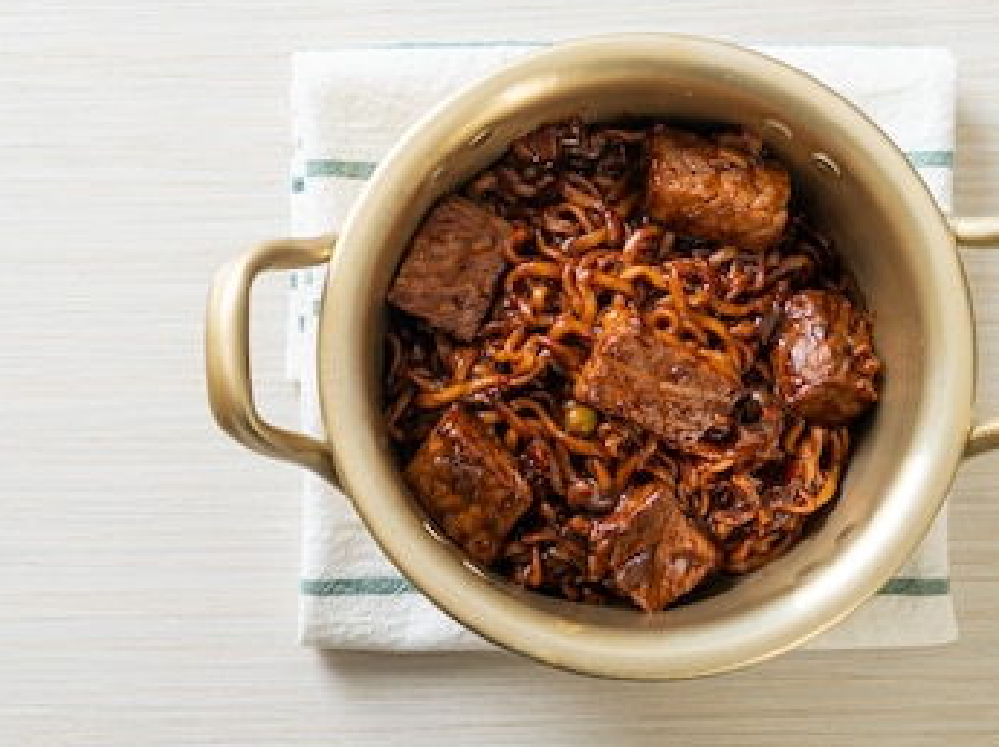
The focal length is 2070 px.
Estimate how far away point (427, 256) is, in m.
0.56
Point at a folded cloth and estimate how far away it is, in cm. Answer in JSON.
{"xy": [322, 198], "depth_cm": 63.4}
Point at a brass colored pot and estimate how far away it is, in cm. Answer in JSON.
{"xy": [849, 218], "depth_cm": 55.9}
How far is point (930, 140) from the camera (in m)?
0.64
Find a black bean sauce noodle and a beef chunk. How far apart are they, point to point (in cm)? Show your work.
Black bean sauce noodle: at (560, 328), depth ≈ 57.0 cm
Beef chunk: at (658, 386), depth ≈ 55.6 cm
Difference in the image plane ≈ 3.0 cm
Depth difference = 57.0 − 55.6 = 1.4 cm
Distance = √(difference in the image plane² + depth difference²) = √(3.0² + 1.4²) = 3.3 cm
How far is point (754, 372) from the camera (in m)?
0.57
